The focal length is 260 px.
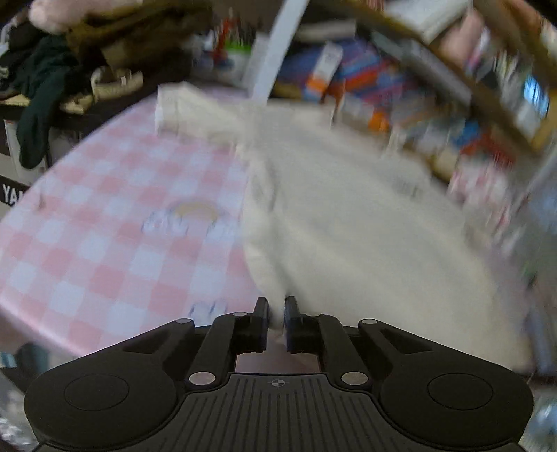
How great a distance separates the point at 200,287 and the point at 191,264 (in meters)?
0.022

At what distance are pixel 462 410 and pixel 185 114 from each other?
46.2cm

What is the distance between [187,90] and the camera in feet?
1.295

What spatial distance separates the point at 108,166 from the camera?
0.240 m

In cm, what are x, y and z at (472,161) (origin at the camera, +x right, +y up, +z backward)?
(58.8, 23.9, -60.7)

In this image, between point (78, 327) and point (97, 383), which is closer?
point (97, 383)

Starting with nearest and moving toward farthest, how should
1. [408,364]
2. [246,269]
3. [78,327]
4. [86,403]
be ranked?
[86,403] → [408,364] → [78,327] → [246,269]

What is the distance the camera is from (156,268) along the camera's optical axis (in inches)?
7.40

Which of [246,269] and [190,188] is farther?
[190,188]

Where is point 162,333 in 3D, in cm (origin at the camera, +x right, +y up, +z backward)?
(-4.2, -3.3, -8.1)

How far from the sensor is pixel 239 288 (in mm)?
203

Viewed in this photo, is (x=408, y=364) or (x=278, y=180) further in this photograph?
(x=278, y=180)

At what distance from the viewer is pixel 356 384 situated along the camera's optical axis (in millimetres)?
57

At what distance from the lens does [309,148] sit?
427mm

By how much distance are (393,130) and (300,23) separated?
0.366 m

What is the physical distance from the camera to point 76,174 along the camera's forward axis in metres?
0.214

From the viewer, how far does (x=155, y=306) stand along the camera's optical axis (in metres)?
0.167

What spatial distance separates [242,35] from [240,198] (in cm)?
62.9

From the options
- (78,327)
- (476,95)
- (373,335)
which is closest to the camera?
(373,335)

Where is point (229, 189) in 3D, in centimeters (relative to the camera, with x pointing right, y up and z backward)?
(-5.6, 5.6, -28.0)

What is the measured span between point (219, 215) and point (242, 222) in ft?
0.082

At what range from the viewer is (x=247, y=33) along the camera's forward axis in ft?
1.901

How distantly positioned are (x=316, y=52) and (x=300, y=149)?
33.5cm
